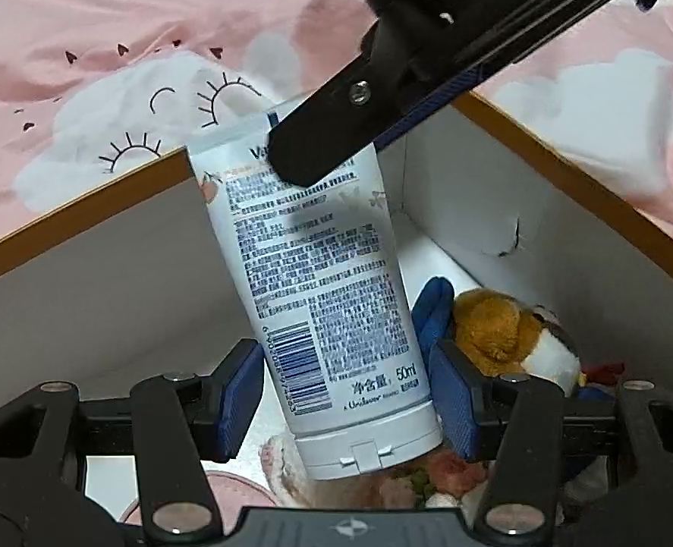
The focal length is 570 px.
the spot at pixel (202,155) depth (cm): 15.1
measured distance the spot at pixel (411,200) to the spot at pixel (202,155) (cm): 19.9
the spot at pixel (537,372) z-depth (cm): 20.5
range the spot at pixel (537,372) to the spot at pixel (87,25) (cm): 56.9
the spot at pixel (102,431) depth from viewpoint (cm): 9.4
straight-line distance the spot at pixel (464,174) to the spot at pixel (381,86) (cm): 18.1
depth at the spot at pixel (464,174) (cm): 27.5
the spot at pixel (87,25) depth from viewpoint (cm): 53.5
